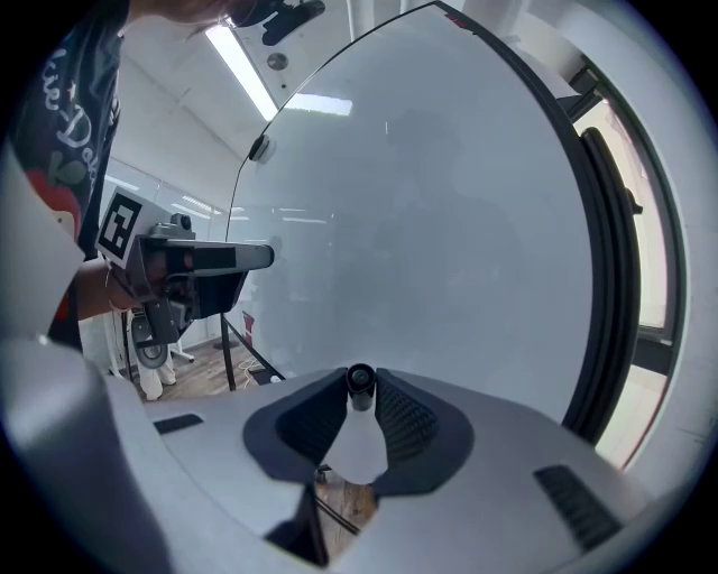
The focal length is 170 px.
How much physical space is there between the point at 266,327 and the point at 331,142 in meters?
0.401

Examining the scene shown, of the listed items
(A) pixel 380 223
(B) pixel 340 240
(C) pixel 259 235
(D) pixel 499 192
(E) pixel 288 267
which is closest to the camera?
(D) pixel 499 192

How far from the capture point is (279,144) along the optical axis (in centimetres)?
37.8

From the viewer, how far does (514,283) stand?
0.097 meters

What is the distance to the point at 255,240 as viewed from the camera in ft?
1.409

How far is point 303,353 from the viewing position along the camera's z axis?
0.265 m

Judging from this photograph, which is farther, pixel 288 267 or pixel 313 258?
pixel 288 267

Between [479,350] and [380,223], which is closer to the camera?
[479,350]

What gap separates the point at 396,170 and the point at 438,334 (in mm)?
167

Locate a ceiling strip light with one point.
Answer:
(242, 67)

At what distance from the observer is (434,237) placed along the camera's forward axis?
13.5 cm

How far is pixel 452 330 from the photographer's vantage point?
0.126 m

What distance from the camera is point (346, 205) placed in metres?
0.202

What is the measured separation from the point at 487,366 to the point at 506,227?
4.24 inches

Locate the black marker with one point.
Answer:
(361, 380)

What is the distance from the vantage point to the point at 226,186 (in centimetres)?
241.0

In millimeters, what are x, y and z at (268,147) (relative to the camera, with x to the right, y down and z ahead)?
(-317, -481, 444)

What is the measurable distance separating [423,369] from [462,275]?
9.1 centimetres

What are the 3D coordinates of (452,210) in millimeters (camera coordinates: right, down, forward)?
(77, -64, 125)
